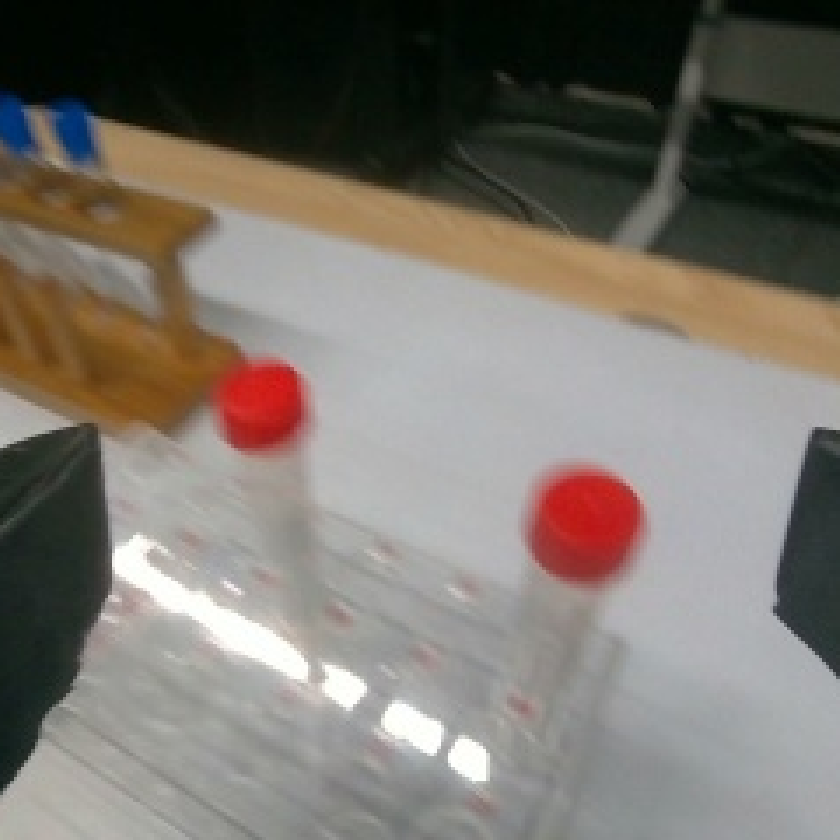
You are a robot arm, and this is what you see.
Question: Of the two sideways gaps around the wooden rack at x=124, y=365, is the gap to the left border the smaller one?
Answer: yes

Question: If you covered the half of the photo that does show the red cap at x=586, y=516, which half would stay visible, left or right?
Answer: left

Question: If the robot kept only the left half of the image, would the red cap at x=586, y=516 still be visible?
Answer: no

